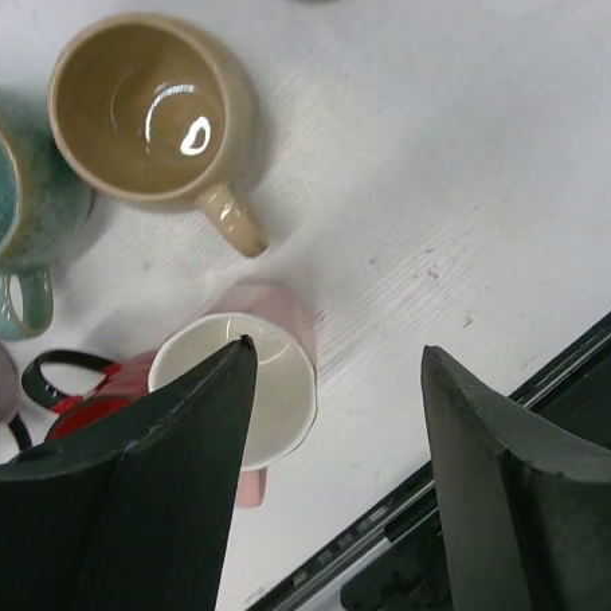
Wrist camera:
Query: If the tan mug @ (151, 100) and the white mug @ (265, 312) were packed in a box in reverse order from how the photo shows them, which side would the white mug @ (265, 312) be on, left or right?
Result: left
Query: Seen by the camera, which item is not farther left, the tan mug @ (151, 100) or the white mug @ (265, 312)?
Result: the white mug
